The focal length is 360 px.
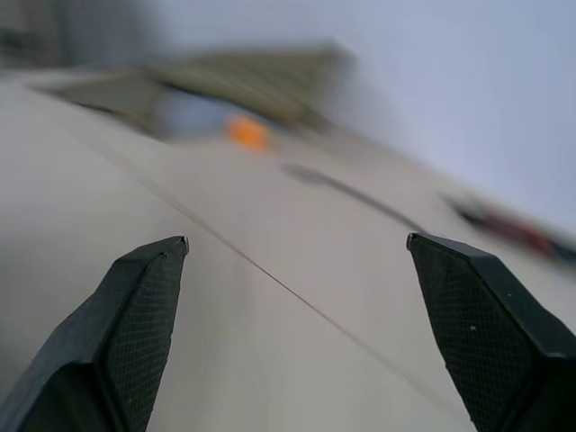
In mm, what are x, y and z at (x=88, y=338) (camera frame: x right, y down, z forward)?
(-32, 20, 58)

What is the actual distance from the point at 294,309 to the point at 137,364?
0.275 m

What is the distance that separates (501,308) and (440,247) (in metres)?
0.024

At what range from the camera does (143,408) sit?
7.0cm

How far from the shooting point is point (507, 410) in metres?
0.063

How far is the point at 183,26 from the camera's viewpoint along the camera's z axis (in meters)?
0.915

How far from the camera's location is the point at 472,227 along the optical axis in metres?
0.507

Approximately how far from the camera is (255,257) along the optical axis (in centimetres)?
38.6

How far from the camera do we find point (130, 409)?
0.212 ft

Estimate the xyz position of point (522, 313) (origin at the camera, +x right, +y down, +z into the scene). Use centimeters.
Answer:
(4.2, 1.7, 6.1)

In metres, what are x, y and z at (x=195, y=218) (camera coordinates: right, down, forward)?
(-0.105, 0.002, 0.425)

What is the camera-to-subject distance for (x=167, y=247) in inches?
3.42

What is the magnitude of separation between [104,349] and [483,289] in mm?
69

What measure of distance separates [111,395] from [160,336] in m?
0.022

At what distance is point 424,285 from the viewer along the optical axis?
0.312ft

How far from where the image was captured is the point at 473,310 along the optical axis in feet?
0.231

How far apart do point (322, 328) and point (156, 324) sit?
0.256 m
